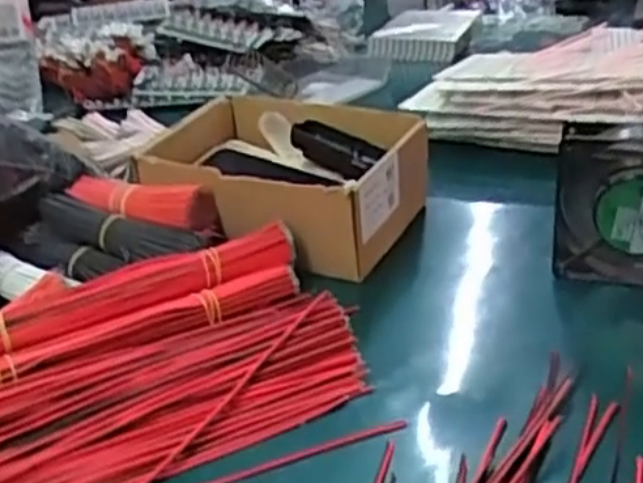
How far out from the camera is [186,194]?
0.709 metres

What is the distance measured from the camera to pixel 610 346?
0.635m

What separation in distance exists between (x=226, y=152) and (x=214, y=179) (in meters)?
0.131

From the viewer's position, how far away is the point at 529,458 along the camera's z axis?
47.6cm

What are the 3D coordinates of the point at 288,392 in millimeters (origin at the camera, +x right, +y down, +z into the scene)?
(-22, 97, 549)

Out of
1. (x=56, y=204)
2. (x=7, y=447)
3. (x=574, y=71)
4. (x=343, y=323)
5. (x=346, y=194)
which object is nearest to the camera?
(x=7, y=447)

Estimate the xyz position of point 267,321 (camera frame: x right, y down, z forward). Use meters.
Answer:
(-0.039, 0.057, 0.608)

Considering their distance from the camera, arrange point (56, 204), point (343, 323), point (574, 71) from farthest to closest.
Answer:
point (574, 71)
point (56, 204)
point (343, 323)

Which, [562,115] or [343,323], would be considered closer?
[343,323]

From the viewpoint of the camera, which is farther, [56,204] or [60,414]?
[56,204]

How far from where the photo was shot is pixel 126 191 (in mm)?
771

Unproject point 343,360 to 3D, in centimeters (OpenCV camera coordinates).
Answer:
(1.5, 8.0, 56.7)

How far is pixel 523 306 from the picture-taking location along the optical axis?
0.644 meters

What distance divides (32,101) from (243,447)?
0.913 m

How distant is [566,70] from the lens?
2.840 feet

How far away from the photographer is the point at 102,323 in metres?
0.595

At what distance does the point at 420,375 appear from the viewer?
0.564 m

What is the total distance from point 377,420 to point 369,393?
0.097 ft

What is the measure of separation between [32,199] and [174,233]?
166 millimetres

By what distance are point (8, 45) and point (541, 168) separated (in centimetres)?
81.6

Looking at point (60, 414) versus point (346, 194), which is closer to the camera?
point (60, 414)

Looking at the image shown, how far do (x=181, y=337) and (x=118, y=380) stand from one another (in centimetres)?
5.8

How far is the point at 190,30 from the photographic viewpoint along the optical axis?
1738mm
